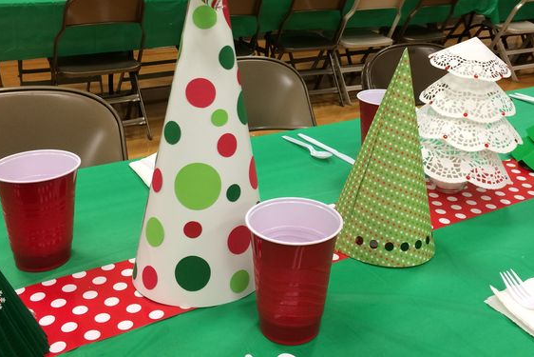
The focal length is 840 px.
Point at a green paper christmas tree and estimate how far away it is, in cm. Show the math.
Pixel: (388, 186)
Edge pixels: (382, 264), (405, 50)
Apparent size = √((405 − 382)² + (264 − 50)²) = 215 px
Real size ≈ 23.4 cm
Distance from the camera = focal length × real size / apparent size = 840 × 23.4 / 215 = 91.4 cm
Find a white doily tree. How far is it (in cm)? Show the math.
Pixel: (467, 120)
Edge pixels: (461, 188), (468, 40)
Apparent size = √((468 − 461)² + (188 − 40)²) = 148 px
Real size ≈ 18.7 cm
Distance from the camera = focal length × real size / apparent size = 840 × 18.7 / 148 = 106.1 cm
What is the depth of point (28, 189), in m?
0.837
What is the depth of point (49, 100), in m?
1.352
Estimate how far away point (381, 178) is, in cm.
91.0
